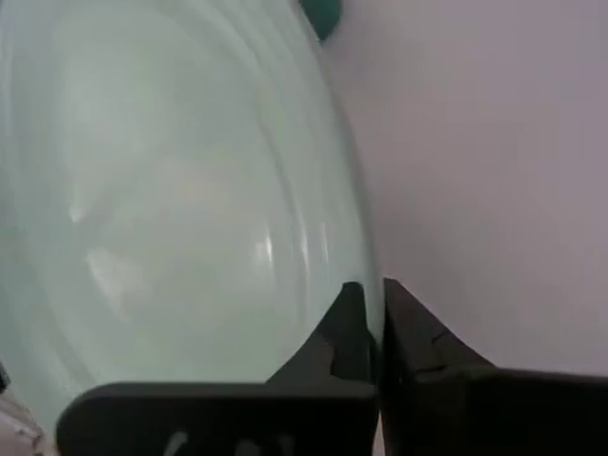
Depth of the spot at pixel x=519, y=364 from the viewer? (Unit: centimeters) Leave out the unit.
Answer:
19.4
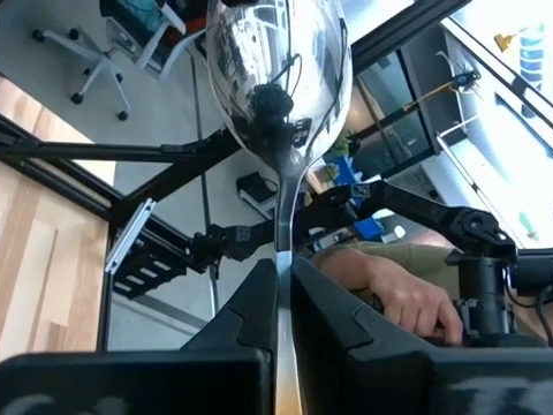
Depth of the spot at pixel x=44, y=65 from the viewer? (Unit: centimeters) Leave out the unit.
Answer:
205.0
